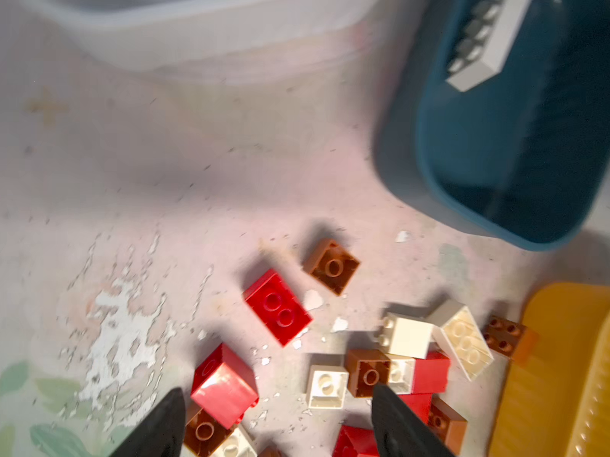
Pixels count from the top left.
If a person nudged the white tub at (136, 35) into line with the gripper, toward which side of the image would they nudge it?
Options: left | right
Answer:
right
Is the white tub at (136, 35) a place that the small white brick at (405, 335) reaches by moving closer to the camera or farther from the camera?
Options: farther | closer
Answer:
closer
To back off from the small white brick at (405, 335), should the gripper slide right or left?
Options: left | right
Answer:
left
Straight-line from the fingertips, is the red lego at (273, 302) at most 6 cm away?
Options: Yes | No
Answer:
No
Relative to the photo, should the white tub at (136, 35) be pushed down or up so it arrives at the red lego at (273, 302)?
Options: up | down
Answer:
down
